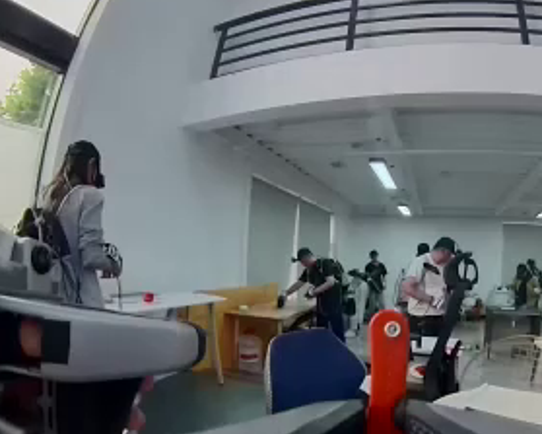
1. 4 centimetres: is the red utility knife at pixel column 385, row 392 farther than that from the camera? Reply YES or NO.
YES
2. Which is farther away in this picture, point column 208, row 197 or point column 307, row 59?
point column 208, row 197
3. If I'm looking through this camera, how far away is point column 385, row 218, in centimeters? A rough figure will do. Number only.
485
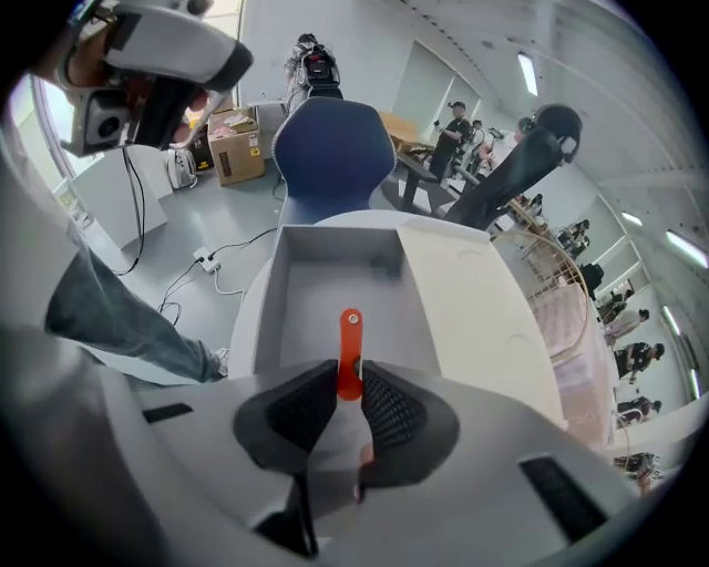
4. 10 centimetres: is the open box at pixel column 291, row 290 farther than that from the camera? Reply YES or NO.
YES
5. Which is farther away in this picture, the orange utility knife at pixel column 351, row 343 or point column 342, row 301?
point column 342, row 301
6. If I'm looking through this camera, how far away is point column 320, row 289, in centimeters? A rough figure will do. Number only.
18
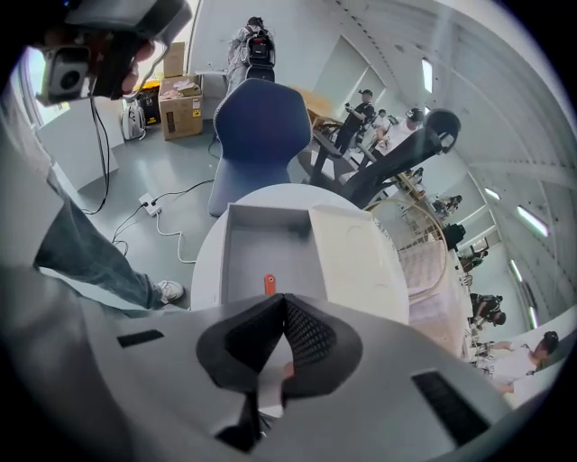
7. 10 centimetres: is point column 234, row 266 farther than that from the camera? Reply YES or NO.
YES
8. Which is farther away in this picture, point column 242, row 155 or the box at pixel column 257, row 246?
point column 242, row 155
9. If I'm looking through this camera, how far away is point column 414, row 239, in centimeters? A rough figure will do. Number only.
244
